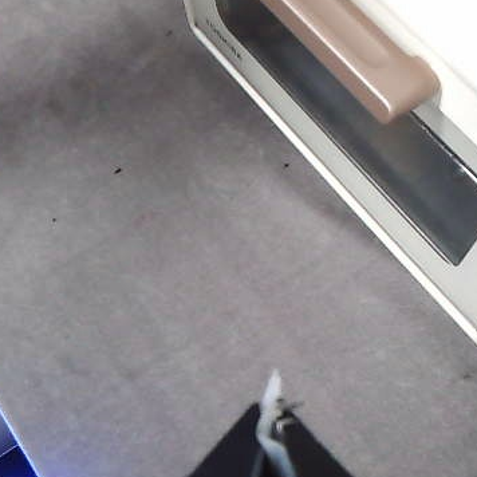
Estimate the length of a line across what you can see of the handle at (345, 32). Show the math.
True size: about 2.6 cm
Opposite edges: (319, 59), (364, 14)
Size in the image = sqrt((364 - 319)^2 + (59 - 14)^2) = 64 px
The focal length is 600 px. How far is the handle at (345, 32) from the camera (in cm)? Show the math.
Distance from the camera = focal length * true size / size in the image = 600 * 2.6 / 64 = 24.4 cm
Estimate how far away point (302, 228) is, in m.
0.421
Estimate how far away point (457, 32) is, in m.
0.220
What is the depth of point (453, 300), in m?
0.363
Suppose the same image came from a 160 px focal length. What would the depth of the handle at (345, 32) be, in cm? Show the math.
Distance from the camera = focal length * true size / size in the image = 160 * 2.6 / 64 = 6.5 cm
